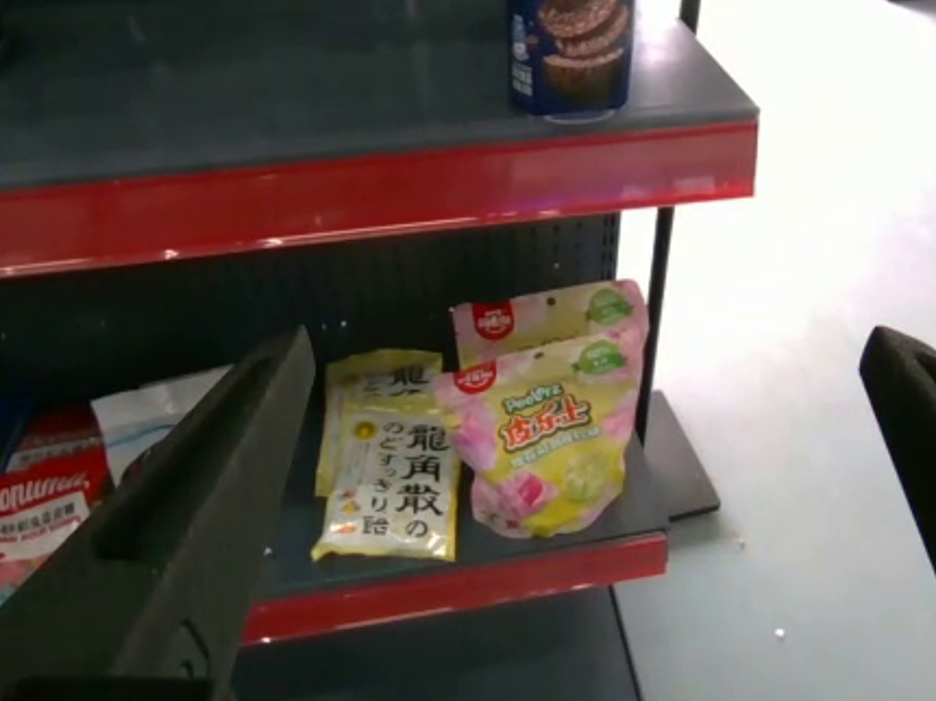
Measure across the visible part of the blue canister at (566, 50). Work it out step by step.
Physical size ≈ 6.3 cm
Edge pixels: (512, 50), (632, 50)
Apparent size = 632 − 512 = 120 px
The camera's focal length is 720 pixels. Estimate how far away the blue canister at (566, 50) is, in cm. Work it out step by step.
Depth = focal length × physical size ÷ apparent size = 720 × 6.3 ÷ 120 = 37.8 cm
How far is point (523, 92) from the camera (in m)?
0.39
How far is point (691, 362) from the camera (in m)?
1.69
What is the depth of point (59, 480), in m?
0.69
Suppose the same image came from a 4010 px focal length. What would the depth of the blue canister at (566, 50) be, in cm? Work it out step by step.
Depth = focal length × physical size ÷ apparent size = 4010 × 6.3 ÷ 120 = 210.5 cm
